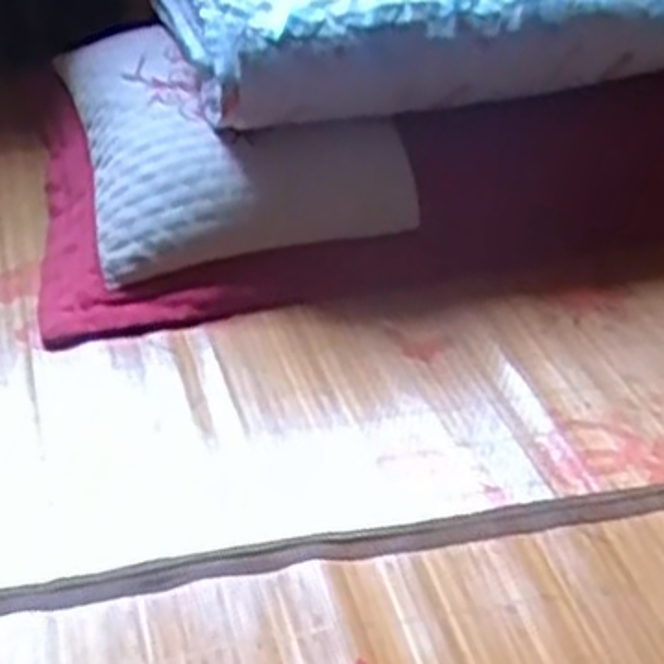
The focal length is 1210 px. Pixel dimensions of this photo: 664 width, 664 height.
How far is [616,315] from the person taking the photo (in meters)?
1.089

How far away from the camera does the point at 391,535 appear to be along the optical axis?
790mm

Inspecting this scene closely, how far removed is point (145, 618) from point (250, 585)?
6.7 cm

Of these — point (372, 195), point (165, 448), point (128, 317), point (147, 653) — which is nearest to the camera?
point (147, 653)

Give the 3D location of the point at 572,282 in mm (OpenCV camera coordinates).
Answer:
(234, -48, 1186)

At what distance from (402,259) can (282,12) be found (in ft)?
0.810

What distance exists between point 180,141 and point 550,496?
0.497 m

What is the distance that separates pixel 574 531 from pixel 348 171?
17.71 inches

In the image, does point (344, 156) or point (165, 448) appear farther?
point (344, 156)

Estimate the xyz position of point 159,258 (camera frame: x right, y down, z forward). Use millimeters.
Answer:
(-150, -64, 1061)

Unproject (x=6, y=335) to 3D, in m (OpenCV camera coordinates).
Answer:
(-0.274, 0.003, 1.019)

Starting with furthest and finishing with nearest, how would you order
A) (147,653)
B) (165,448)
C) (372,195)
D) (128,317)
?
(372,195)
(128,317)
(165,448)
(147,653)

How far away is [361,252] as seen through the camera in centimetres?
113.8

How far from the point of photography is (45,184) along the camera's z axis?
1217mm

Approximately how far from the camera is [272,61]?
1071mm

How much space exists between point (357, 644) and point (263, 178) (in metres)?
0.517

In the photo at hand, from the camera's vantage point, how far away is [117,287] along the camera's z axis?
104.5 cm

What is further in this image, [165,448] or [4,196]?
[4,196]

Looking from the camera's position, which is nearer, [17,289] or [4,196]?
[17,289]

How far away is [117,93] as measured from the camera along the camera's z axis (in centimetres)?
121.0

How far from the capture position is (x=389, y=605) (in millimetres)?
727

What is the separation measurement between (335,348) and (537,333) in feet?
0.582

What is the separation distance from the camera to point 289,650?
0.689m
